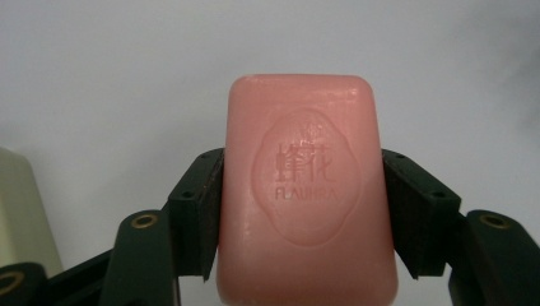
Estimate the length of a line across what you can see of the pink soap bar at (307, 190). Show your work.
Physical size ≈ 4.3 cm
Endpoints: (223, 190), (385, 190)
Apparent size = 385 - 223 = 162 px
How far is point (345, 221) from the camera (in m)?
0.069
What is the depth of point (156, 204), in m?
0.170
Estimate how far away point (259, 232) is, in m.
0.068
